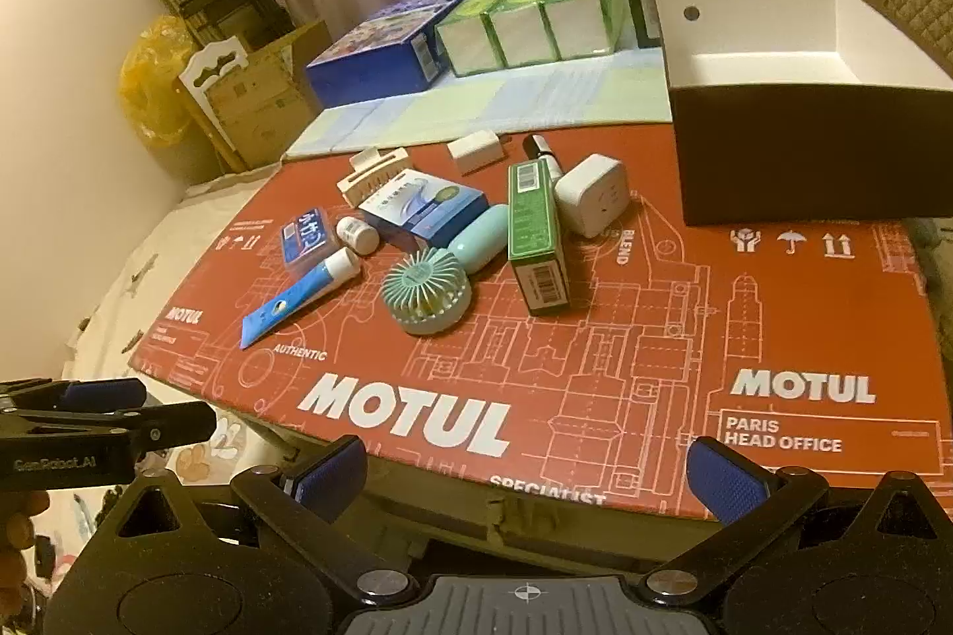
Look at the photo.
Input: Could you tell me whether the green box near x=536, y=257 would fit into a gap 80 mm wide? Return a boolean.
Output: True
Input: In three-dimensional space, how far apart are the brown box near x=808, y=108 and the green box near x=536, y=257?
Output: 205 mm
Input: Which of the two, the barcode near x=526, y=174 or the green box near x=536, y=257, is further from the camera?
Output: The barcode
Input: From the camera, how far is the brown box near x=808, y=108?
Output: 258 mm
